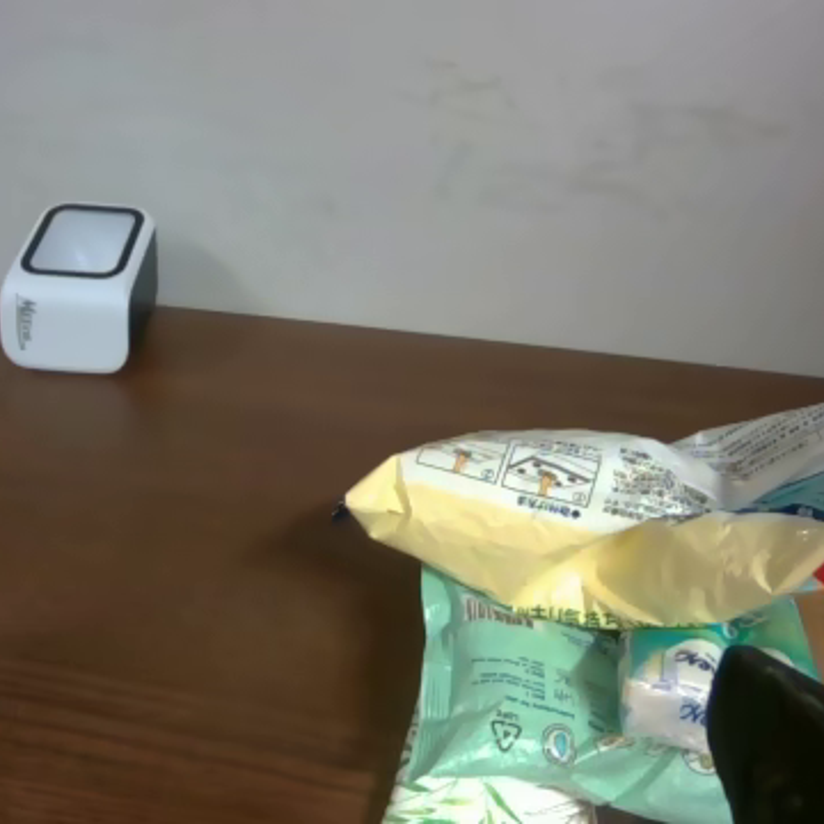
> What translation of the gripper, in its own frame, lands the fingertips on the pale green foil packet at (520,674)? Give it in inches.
Right: 2.3 inches / down: 4.3 inches / forward: 4.5 inches
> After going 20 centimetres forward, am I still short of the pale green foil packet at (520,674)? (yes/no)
No
